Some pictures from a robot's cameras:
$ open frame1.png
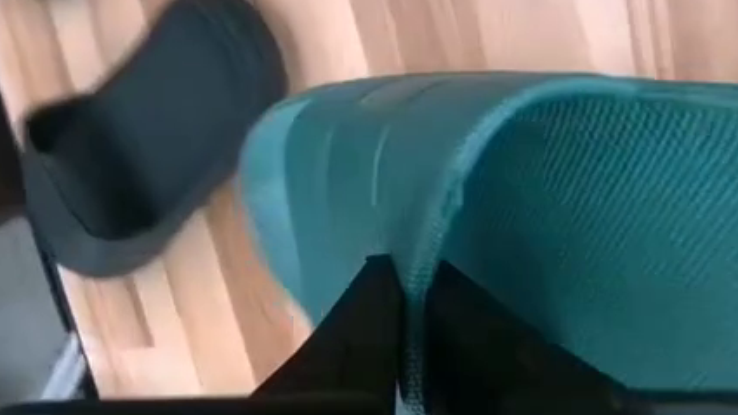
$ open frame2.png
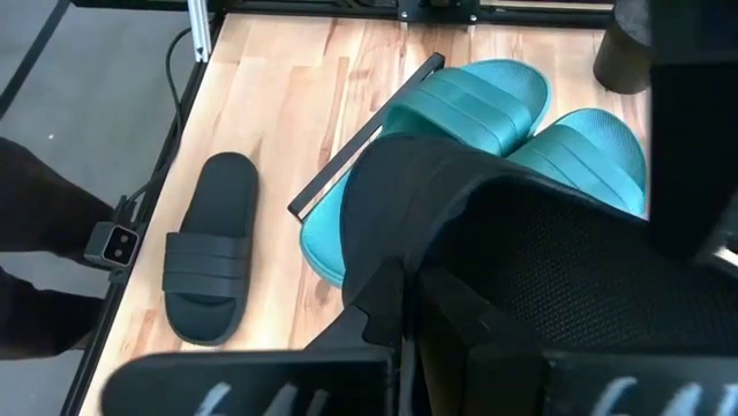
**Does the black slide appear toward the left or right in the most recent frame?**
left

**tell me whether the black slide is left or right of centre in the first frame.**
left

